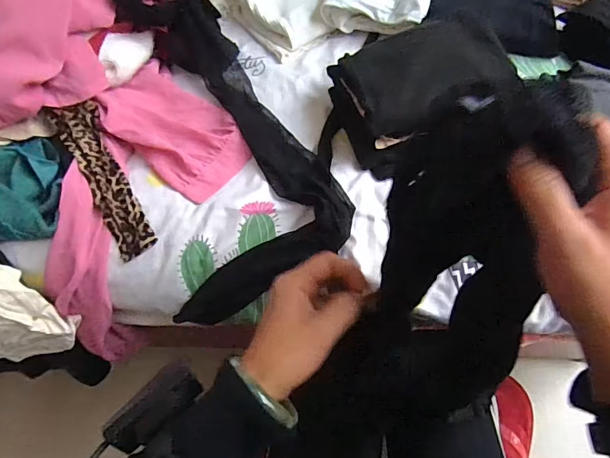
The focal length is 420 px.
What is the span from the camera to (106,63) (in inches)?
22.49

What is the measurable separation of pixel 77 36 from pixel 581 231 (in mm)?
600

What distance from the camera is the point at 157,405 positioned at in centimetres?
33.7

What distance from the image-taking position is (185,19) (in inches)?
23.86

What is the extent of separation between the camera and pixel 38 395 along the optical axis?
3.675 feet

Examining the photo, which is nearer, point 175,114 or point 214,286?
point 214,286

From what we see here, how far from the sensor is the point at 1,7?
19.83 inches

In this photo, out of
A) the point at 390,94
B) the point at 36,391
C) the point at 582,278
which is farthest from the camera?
the point at 36,391

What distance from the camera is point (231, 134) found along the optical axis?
1.787 ft

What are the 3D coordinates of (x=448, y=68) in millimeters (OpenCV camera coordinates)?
(165, -183, 459)

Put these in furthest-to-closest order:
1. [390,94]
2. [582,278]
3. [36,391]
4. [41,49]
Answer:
[36,391]
[41,49]
[390,94]
[582,278]

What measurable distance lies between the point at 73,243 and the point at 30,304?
0.090 metres

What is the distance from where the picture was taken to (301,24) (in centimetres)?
62.9

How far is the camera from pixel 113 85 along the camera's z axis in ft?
1.917

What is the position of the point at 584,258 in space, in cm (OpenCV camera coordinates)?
(14.2, 1.5, 20.2)

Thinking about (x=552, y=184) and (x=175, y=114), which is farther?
(x=175, y=114)

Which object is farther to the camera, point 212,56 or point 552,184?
point 212,56

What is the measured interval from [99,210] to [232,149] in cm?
16.6

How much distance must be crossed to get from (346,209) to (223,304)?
0.174m

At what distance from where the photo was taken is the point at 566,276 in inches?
8.34

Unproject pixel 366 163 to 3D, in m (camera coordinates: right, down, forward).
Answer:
(0.073, -0.077, 0.479)

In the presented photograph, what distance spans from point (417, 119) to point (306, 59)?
254mm

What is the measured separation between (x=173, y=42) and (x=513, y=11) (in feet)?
1.605
